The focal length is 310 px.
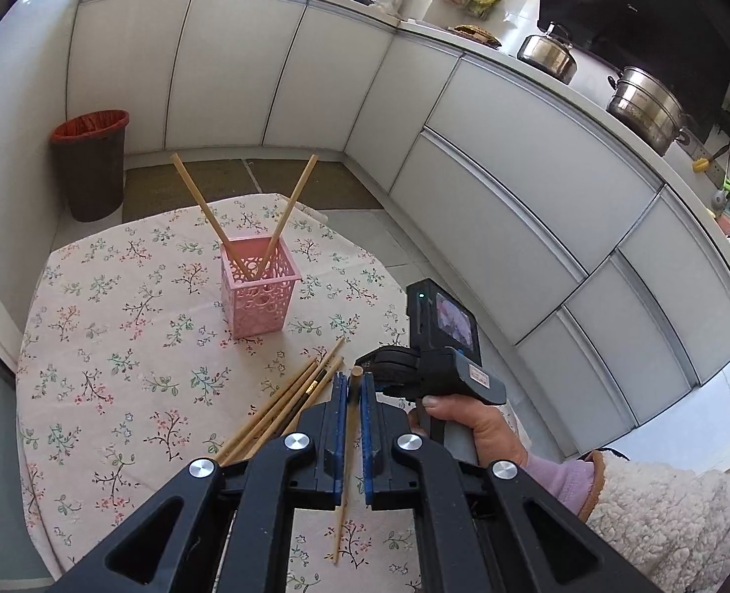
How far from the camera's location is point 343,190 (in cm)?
123.0

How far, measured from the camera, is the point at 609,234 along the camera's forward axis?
0.552 m

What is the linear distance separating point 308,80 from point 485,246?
89.6 cm

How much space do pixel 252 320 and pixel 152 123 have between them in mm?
972

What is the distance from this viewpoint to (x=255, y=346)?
0.352 m

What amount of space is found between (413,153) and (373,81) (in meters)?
0.426

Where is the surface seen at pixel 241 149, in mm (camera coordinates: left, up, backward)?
(500, 605, -1074)

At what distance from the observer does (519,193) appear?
741 millimetres

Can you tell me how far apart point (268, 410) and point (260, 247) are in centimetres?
18.6

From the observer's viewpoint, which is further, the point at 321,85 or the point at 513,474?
the point at 321,85

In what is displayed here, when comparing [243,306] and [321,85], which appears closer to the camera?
[243,306]

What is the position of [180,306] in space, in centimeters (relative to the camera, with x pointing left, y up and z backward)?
(23.8, -1.1, -34.3)

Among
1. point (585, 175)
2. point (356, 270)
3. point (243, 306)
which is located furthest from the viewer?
point (585, 175)

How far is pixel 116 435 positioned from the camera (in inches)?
8.26

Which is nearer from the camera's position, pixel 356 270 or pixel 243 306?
pixel 243 306

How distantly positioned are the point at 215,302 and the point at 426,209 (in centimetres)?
83.9

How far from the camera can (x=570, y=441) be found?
27.66 inches

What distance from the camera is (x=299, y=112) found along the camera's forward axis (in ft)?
3.453

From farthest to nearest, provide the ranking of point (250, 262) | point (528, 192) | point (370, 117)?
point (370, 117) → point (528, 192) → point (250, 262)

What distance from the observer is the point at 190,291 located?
0.362 m

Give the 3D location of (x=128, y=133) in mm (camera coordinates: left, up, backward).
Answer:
(816, 584, -707)

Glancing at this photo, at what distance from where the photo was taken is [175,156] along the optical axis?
0.234 metres

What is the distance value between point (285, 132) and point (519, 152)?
0.894 metres
